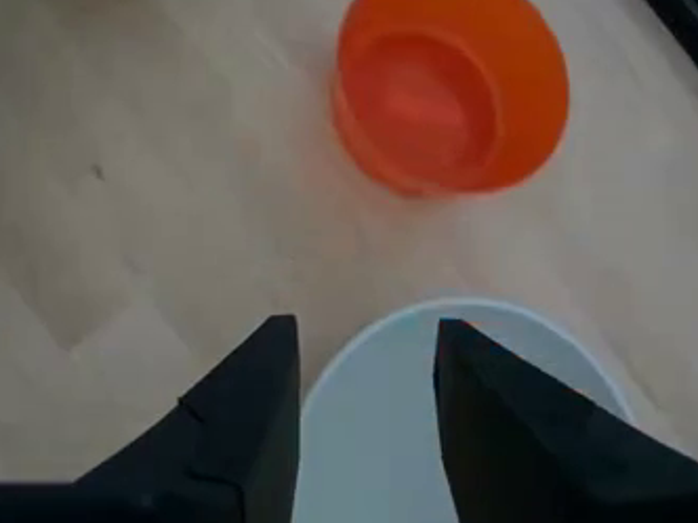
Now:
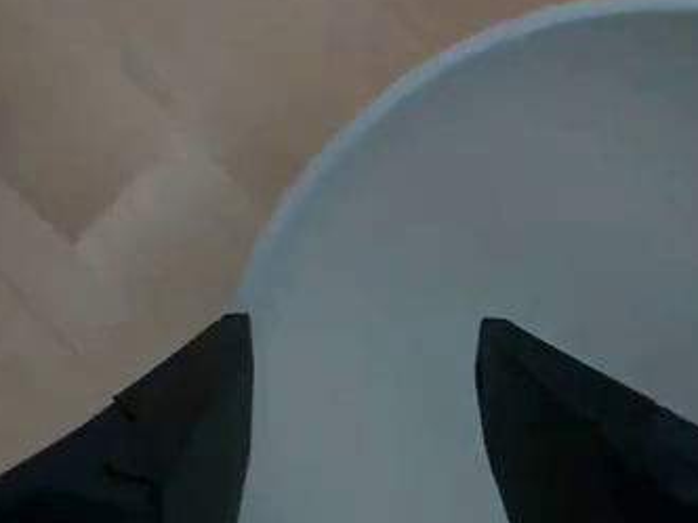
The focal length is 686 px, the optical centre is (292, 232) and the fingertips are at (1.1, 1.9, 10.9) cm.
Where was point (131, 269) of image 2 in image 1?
[104, 374]
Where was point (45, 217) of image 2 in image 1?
[52, 333]
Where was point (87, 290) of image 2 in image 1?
[73, 383]
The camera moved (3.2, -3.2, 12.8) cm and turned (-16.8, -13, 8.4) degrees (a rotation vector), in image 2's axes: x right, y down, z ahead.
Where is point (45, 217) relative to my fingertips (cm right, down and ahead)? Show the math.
In image 1: (52, 333)
Lens distortion: small
With the camera's turn undone = (52, 333) rotated by (16.8, 13, -8.4) degrees = (219, 151)
Shift in x = 219 − 45 = 174 px
Pixels from centre = 219 − 292 = -73 px
Depth = (focal length × move right − pixels from centre × move ahead) ÷ shift = (686 × 3.2 − (-73) × 12.8) ÷ 174 = (2195.2 − (-934.4)) ÷ 174 = 3129.6 ÷ 174 = 18.0 cm
Right of the camera = (x − centre x) × depth ÷ focal length = (45 − 292) × 18.0 ÷ 686 = -6.5 cm
Down from the camera = (y − centre y) × depth ÷ focal length = (217 − 232) × 18.0 ÷ 686 = -0.4 cm
From the fingertips = (right, down, depth) − fingertips = (-6.5, -0.4, 18.0) − (1.1, 1.9, 10.9) = (-7.6, -2.3, 7.1) cm
Would the fingertips close on that exact spot? no
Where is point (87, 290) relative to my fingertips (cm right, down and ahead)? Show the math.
In image 1: (73, 383)
Lens distortion: small
With the camera's turn undone = (73, 383) rotated by (16.8, 13, -8.4) degrees = (247, 195)
Shift in x = 247 − 87 = 160 px
Pixels from centre = 247 − 292 = -45 px
Depth = (focal length × move right − pixels from centre × move ahead) ÷ shift = (686 × 3.2 − (-45) × 12.8) ÷ 160 = (2195.2 − (-576)) ÷ 160 = 2771.2 ÷ 160 = 17.3 cm
Right of the camera = (x − centre x) × depth ÷ focal length = (87 − 292) × 17.3 ÷ 686 = -5.2 cm
Down from the camera = (y − centre y) × depth ÷ focal length = (290 − 232) × 17.3 ÷ 686 = 1.5 cm
From the fingertips = (right, down, depth) − fingertips = (-5.2, 1.5, 17.3) − (1.1, 1.9, 10.9) = (-6.3, -0.4, 6.4) cm
Would the fingertips close on that exact spot? no
